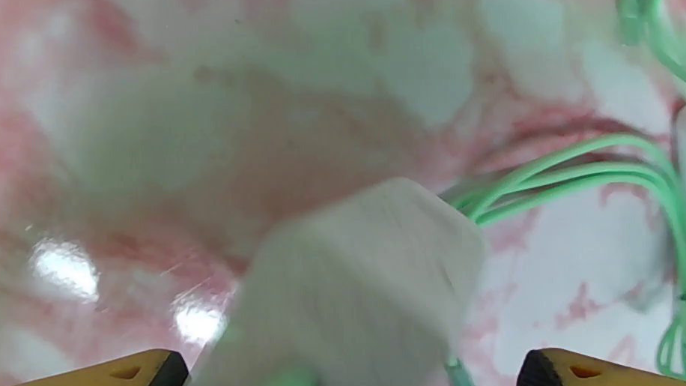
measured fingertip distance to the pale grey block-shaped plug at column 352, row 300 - 3 cm.
